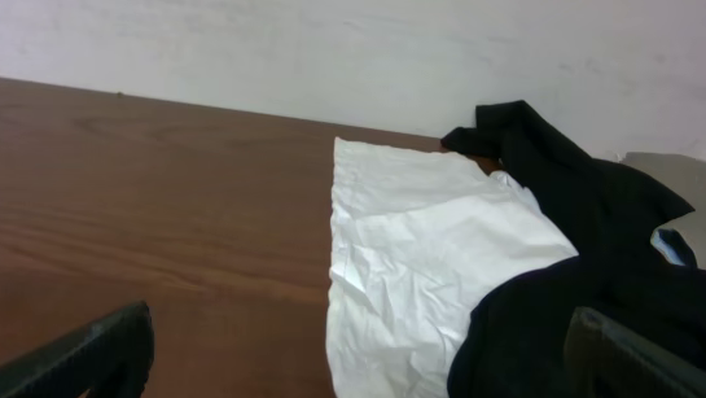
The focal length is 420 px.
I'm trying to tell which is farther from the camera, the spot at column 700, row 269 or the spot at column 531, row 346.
The spot at column 700, row 269
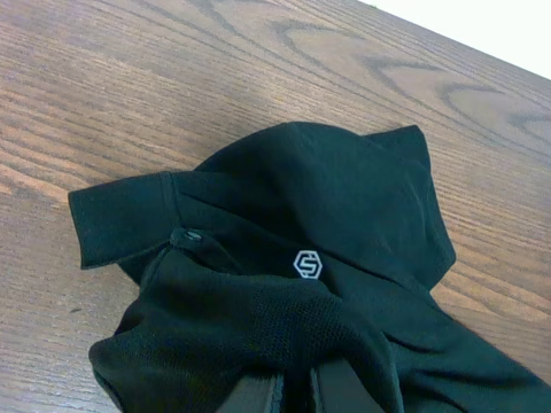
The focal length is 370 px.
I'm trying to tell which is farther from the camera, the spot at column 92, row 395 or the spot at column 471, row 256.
The spot at column 471, row 256
